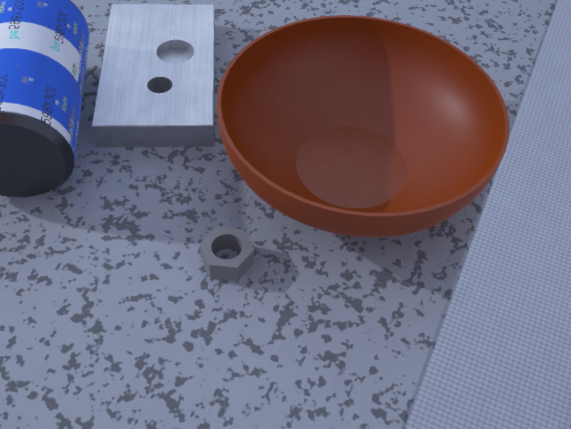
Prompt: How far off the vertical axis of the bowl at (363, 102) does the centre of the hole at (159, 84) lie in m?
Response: 0.132m

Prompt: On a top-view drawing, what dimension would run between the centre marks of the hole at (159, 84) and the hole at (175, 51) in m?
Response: 0.035m

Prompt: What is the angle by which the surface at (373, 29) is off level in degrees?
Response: 85 deg

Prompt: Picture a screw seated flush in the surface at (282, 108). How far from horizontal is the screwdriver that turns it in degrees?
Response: 58 deg

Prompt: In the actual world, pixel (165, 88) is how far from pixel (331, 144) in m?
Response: 0.116m

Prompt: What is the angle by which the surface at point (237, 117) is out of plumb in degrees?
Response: 36 deg

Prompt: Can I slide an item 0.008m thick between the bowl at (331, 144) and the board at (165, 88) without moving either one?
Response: yes

